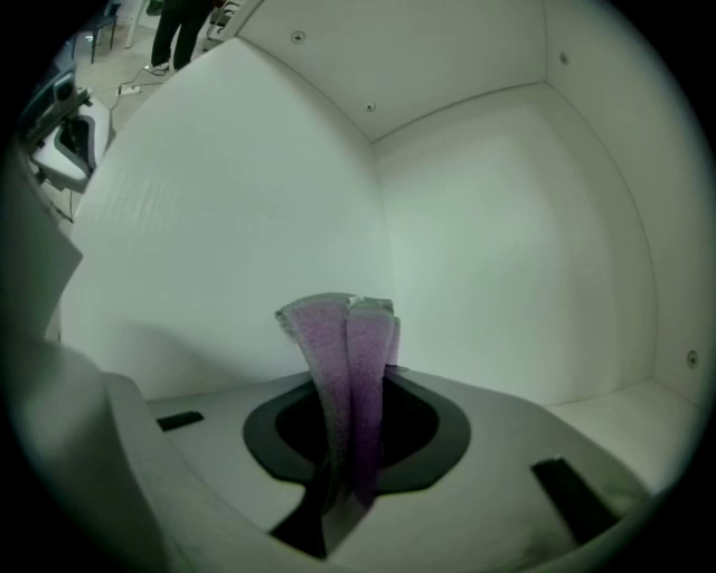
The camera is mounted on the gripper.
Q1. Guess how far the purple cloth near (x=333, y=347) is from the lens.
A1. around 3.3 inches

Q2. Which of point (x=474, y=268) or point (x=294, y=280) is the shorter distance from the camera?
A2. point (x=294, y=280)

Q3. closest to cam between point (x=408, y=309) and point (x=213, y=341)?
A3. point (x=213, y=341)

